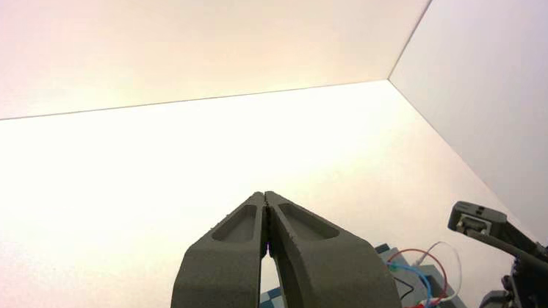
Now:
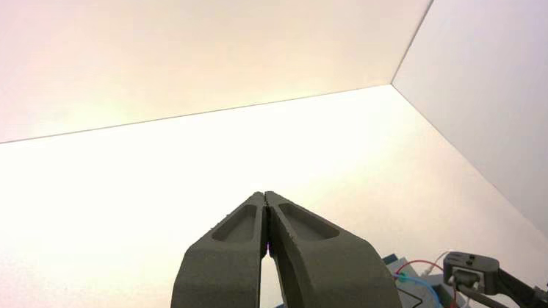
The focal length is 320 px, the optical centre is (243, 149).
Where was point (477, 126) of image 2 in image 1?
[471, 123]
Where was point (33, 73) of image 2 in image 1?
[27, 50]
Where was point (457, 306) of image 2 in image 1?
[446, 295]
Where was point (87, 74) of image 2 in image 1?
[82, 54]
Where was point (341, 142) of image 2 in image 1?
[337, 135]
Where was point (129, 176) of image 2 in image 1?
[123, 159]
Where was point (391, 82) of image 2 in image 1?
[388, 78]
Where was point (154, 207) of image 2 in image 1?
[147, 191]
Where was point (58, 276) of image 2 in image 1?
[47, 256]
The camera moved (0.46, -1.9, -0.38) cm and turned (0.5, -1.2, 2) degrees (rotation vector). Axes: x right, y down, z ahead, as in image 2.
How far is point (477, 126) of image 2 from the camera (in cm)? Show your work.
In image 1: (471, 123)
Lens distortion: small
With the camera's turn undone = (471, 123) rotated by (-0.5, 1.2, -2) degrees = (480, 117)
Shift in y = 117 - 126 = -9 px, too small to triangulate
Depth by eye ~ 71.5 cm
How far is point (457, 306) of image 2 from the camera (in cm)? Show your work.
In image 1: (446, 295)
Lens distortion: small
With the camera's turn undone = (446, 295) rotated by (-0.5, 1.2, -2) degrees = (462, 293)
Shift in y = 293 - 306 = -13 px
Pixels from centre = 293 - 149 = 144 px
Depth = (focal length * move down - pixels from centre * move ahead) / shift = (320 * (-1.9) - 144 * (-0.38)) / (-13) = (-608 - (-54.72)) / (-13) = -553.28 / (-13) = 42.6 cm
